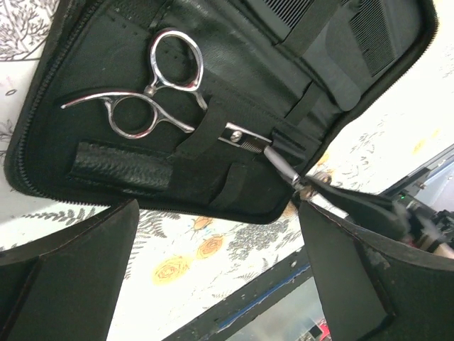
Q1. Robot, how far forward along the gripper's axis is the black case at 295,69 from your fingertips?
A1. Approximately 8.5cm.

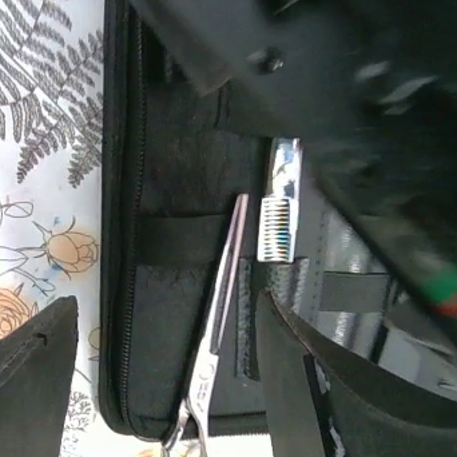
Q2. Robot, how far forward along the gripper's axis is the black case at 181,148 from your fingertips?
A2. Approximately 6.5cm.

